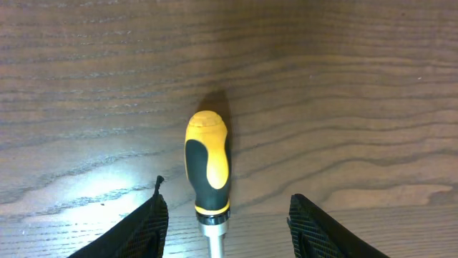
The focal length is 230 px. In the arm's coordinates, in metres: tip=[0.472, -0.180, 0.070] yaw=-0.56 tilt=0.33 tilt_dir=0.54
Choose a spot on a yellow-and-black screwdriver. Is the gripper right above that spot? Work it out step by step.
Yellow-and-black screwdriver: pixel (207, 153)
Going straight down, the gripper lands at: (214, 174)
Offset right in the image ≈ -0.004 m
Offset up in the image ≈ 0.013 m
Image right, in the arm's axes = (cos(yaw), sin(yaw)) = (cos(-0.56), sin(-0.56)) = (0.847, -0.531)
Image up, in the arm's axes = (-sin(yaw), cos(yaw)) = (0.531, 0.847)
Move = offset right × image right + offset up × image up = -0.004 × (0.847, -0.531) + 0.013 × (0.531, 0.847) = (0.004, 0.013) m
Target = tip + move = (0.472, -0.180) + (0.004, 0.013) = (0.476, -0.167) m
Length of the move = √(0.004² + 0.013²) = 0.014 m
Lined up (within 0.02 m)? 0.014 < 0.02, so yes
